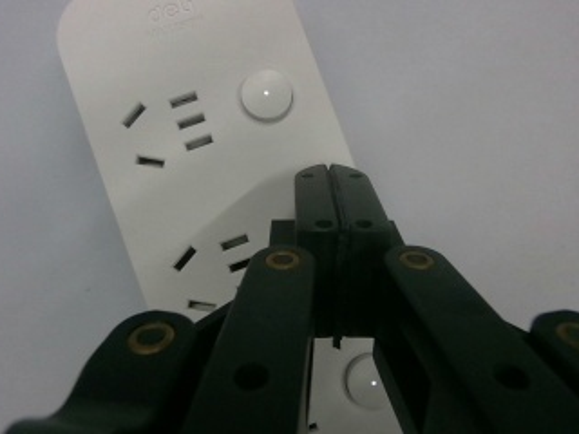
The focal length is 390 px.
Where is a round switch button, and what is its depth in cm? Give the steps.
Location: (266, 89)
Opposite edges: (241, 95), (292, 95)
Apparent size = 292 − 241 = 51 px
True size ≈ 1.4 cm
Depth = focal length × true size / apparent size = 390 × 1.4 / 51 = 10.7 cm
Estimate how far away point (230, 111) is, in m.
0.111
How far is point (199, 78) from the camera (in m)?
0.111
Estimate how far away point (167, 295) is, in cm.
10.8
